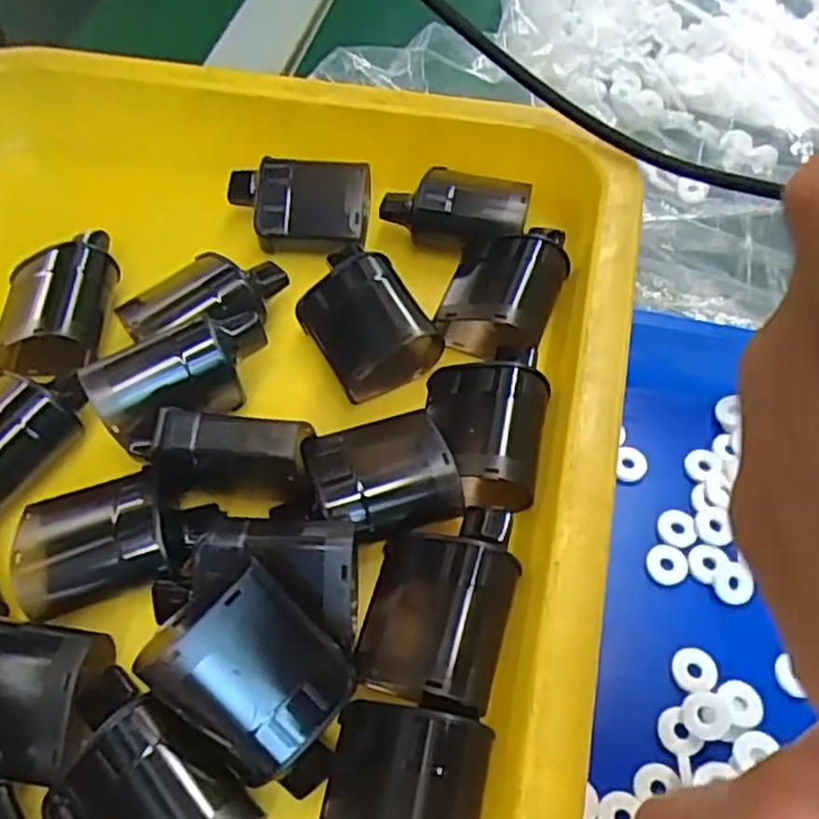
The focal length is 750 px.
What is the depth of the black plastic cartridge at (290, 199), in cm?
29.1
